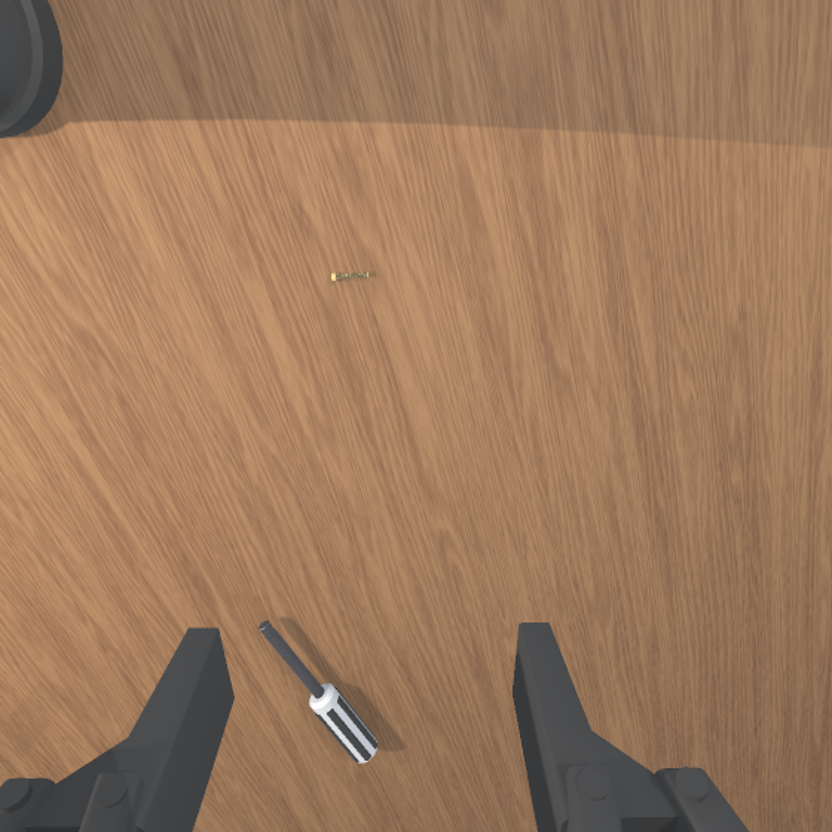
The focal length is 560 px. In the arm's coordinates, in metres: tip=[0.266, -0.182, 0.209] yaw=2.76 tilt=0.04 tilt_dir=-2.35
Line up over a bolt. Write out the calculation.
Bolt: at (348, 275)
Going straight down, the gripper lands at: (390, 341)
Offset right in the image ≈ -0.023 m
Offset up in the image ≈ 0.039 m
Image right, in the arm's axes = (cos(yaw), sin(yaw)) = (cos(2.76), sin(2.76)) = (-0.928, 0.372)
Image up, in the arm's axes = (-sin(yaw), cos(yaw)) = (-0.372, -0.928)
Move = offset right × image right + offset up × image up = -0.023 × (-0.928, 0.372) + 0.039 × (-0.372, -0.928) = (0.007, -0.045) m
Target = tip + move = (0.266, -0.182) + (0.007, -0.045) = (0.273, -0.227) m
Distance to move = √(0.007² + (-0.045)²) = 0.046 m
Lined up before the move (within 0.02 m)? 0.046 ≥ 0.02, so no
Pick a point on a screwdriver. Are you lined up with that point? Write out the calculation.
Screwdriver: at (327, 703)
Going straight down, the gripper lands at: (390, 341)
Offset right in the image ≈ -0.057 m
Offset up in the image ≈ -0.286 m
Image right, in the arm's axes = (cos(yaw), sin(yaw)) = (cos(2.76), sin(2.76)) = (-0.928, 0.372)
Image up, in the arm's axes = (-sin(yaw), cos(yaw)) = (-0.372, -0.928)
Move = offset right × image right + offset up × image up = -0.057 × (-0.928, 0.372) + (-0.286) × (-0.372, -0.928) = (0.159, 0.244) m
Target = tip + move = (0.266, -0.182) + (0.159, 0.244) = (0.425, 0.062) m
Distance to move = √(0.159² + 0.244²) = 0.291 m
Lined up (within 0.02 m)? 0.291 ≥ 0.02, so no
